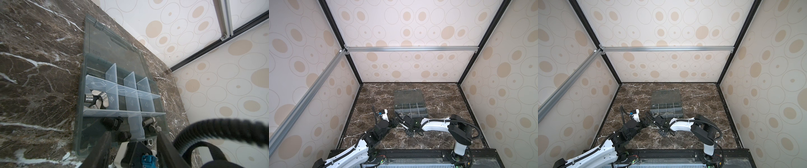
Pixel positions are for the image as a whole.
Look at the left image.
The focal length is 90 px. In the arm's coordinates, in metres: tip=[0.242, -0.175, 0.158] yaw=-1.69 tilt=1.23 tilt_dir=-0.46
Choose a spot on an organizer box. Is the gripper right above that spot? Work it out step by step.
Organizer box: at (80, 101)
Spot straight below the gripper: (132, 138)
Gap right in the picture ~ -0.032 m
Gap up in the picture ~ 0.064 m
Picture right, in the arm's axes = (cos(yaw), sin(yaw)) = (cos(-1.69), sin(-1.69)) = (-0.119, -0.993)
Picture up, in the arm's axes = (-sin(yaw), cos(yaw)) = (0.993, -0.119)
Move = gap right * picture right + gap up * picture up = -0.032 * (-0.119, -0.993) + 0.064 * (0.993, -0.119) = (0.067, 0.024) m
New position = tip + move = (0.242, -0.175) + (0.067, 0.024) = (0.309, -0.151) m
Length of the move = sqrt(0.067**2 + 0.024**2) = 0.071 m
Lined up (within 0.02 m)? 0.071 >= 0.02, so no
